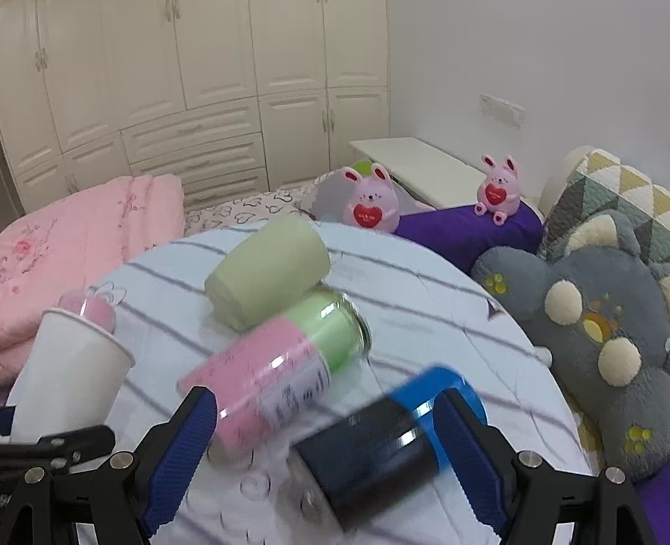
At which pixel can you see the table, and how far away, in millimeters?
(438, 313), 313 millimeters

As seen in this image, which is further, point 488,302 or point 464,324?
point 488,302

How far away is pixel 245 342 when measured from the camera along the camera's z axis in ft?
0.70

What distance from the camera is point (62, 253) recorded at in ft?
2.54

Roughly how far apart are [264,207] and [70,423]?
4.619 feet

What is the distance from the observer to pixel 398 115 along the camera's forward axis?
6.050 ft

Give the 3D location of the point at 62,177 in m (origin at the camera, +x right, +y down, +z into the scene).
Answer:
(-1.581, -0.615, 1.435)

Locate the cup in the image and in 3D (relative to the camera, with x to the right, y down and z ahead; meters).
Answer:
[69,367], at (-0.143, 0.047, 0.133)

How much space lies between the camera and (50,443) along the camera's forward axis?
99 mm

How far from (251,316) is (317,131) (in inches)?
72.49

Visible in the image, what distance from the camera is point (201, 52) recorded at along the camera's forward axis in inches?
55.32

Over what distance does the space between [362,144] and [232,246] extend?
4.501 ft

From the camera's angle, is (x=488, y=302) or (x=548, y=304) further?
(x=548, y=304)

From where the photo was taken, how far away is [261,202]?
58.94 inches

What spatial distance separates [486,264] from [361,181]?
341 millimetres

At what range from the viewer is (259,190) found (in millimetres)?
1984

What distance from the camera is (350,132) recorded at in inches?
77.47

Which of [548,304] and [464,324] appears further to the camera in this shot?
[548,304]

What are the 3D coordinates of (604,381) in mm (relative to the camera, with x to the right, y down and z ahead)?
(524, 190, 466)
